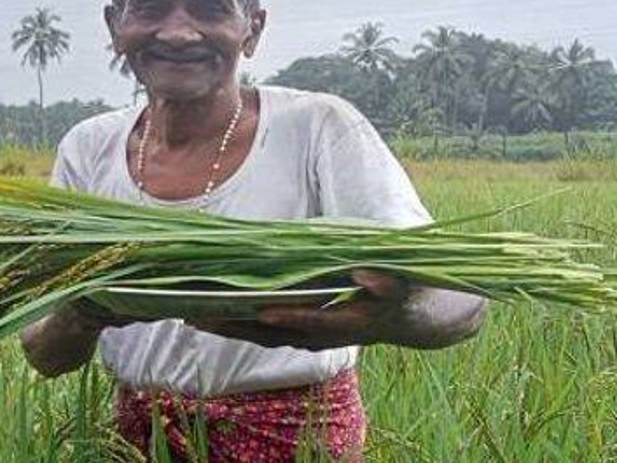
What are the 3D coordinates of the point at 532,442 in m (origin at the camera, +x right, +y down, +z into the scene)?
(0.30, 0.29, 1.63)

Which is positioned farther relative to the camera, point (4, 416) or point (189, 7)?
point (4, 416)

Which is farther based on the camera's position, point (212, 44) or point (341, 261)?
point (212, 44)

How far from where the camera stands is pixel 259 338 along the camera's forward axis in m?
1.26

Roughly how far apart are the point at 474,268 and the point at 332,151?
15.4 inches

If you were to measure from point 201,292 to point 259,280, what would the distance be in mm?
76

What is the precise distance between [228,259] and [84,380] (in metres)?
0.41

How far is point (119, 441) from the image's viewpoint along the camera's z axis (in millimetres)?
1393

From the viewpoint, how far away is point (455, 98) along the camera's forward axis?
8098 cm

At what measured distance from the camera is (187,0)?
1564mm

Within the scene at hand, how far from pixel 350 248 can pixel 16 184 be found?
0.36 m

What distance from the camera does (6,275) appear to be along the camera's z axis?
109cm

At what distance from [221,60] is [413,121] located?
9664 millimetres

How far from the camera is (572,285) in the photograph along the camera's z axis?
131 cm

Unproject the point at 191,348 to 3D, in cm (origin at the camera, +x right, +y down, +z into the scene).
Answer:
(-16, 16, 160)

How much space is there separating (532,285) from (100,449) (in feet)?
2.01

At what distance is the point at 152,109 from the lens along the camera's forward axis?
5.66 ft

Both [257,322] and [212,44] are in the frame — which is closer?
[257,322]

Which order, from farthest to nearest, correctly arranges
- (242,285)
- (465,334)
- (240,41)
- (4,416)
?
(4,416) → (240,41) → (465,334) → (242,285)

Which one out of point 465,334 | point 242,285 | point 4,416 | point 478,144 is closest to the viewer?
point 242,285

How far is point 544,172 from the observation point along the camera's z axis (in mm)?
25301

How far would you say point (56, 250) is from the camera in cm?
114

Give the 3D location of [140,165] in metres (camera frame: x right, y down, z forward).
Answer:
(-0.24, -0.10, 1.68)
